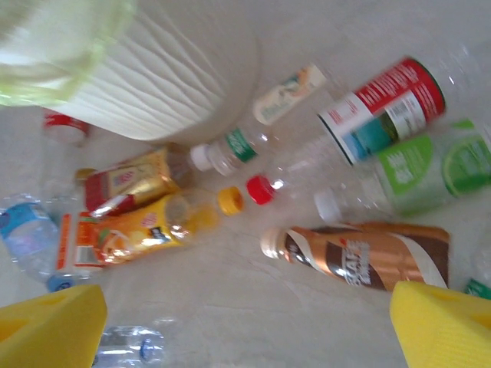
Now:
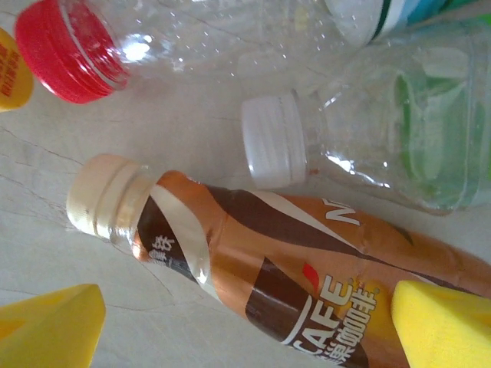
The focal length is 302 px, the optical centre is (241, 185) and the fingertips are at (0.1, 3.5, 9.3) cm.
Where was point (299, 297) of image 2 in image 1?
[340, 250]
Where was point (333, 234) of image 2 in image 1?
[352, 228]
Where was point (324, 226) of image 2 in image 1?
[348, 226]
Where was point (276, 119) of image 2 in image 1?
[326, 197]
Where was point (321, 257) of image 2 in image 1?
[346, 234]
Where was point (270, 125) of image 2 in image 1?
[325, 200]
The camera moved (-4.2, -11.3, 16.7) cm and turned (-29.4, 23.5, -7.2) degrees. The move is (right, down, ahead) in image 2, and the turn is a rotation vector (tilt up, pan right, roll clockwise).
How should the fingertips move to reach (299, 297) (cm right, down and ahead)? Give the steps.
Same point in image 1: (340, 250)
Lens distortion: small
Without the rotation = (340, 250) rotated by (29.4, -23.5, 7.2) degrees = (212, 94)
Disparity in y = 94 - 297 = -203 px
Pixels from centre = 94 - 185 = -91 px
Depth = (focal length * move down - pixels from centre * move ahead) / disparity = (302 * (-11.3) - (-91) * 16.7) / (-203) = (-3412.6 - (-1519.7)) / (-203) = -1892.9 / (-203) = 9.3 cm
Right of the camera = (x - centre x) * depth / focal length = (299 - 241) * 9.3 / 302 = 1.8 cm
Down from the camera = (y - centre y) * depth / focal length = (297 - 185) * 9.3 / 302 = 3.4 cm
From the fingertips = (right, down, depth) - fingertips = (1.8, 3.4, 9.3) - (0.1, 3.5, 9.3) = (1.7, -0.1, 0.0) cm
Between the fingers? yes
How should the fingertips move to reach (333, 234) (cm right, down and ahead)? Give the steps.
Same point in image 1: (352, 228)
Lens distortion: small
Without the rotation = (352, 228) rotated by (29.4, -23.5, 7.2) degrees = (227, 74)
Disparity in y = 74 - 234 = -160 px
Pixels from centre = 74 - 185 = -111 px
Depth = (focal length * move down - pixels from centre * move ahead) / disparity = (302 * (-11.3) - (-111) * 16.7) / (-160) = (-3412.6 - (-1853.7)) / (-160) = -1558.9 / (-160) = 9.7 cm
Right of the camera = (x - centre x) * depth / focal length = (333 - 241) * 9.7 / 302 = 3.0 cm
Down from the camera = (y - centre y) * depth / focal length = (234 - 185) * 9.7 / 302 = 1.6 cm
From the fingertips = (right, down, depth) - fingertips = (3.0, 1.6, 9.7) - (0.1, 3.5, 9.3) = (2.9, -1.9, 0.4) cm
Between the fingers? maybe
